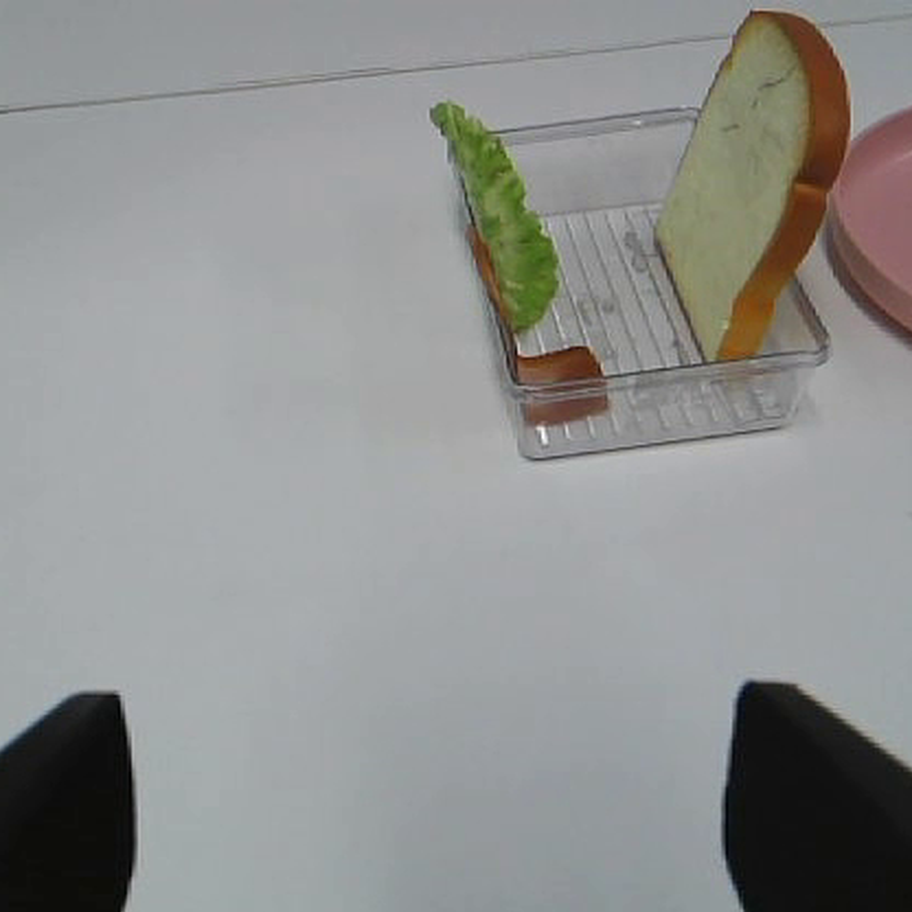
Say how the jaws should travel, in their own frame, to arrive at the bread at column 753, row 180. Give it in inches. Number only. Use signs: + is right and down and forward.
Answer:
+5.7, -1.1, +14.6
